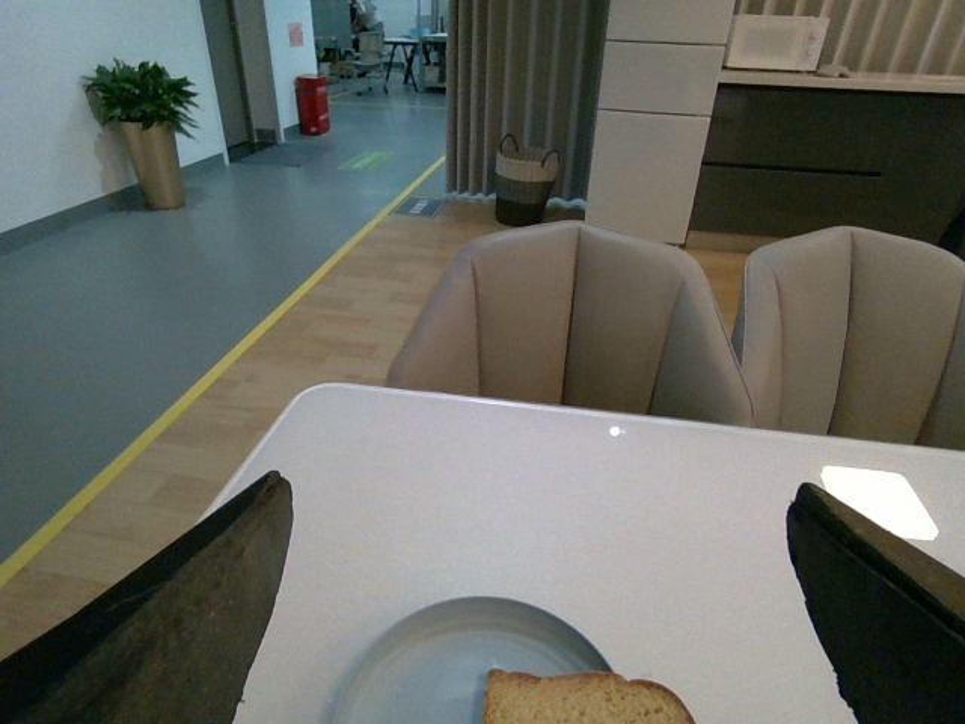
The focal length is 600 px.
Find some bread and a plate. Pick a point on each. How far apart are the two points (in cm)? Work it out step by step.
Bread: at (597, 697), depth ≈ 40.8 cm
Plate: at (419, 674), depth ≈ 44.5 cm
Offset across the image ≈ 12.5 cm
Depth offset = 44.5 - 40.8 = 3.7 cm
Distance = √(offset across the image² + depth offset²) = √(12.5² + 3.7²) = 13.0 cm
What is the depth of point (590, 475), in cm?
66.9
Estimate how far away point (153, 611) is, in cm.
6.7
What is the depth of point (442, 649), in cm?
46.4
